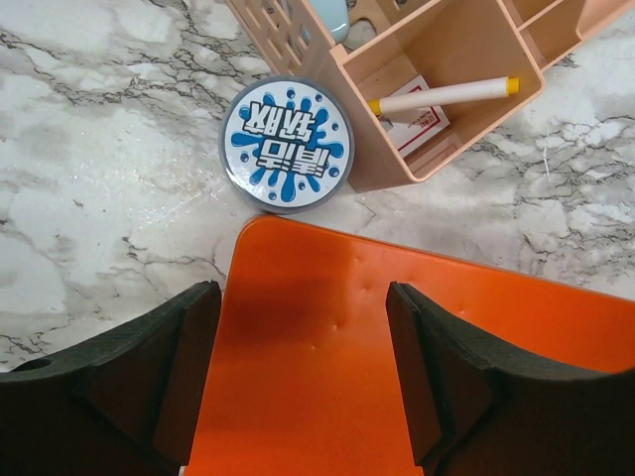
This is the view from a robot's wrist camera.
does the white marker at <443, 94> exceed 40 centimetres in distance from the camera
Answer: no
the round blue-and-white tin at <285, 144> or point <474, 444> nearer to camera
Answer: Of the round blue-and-white tin at <285, 144> and point <474, 444>, the one in front from the camera's view is point <474, 444>.
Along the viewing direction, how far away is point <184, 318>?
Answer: Point <184, 318> has a depth from the camera of 11.1 centimetres.
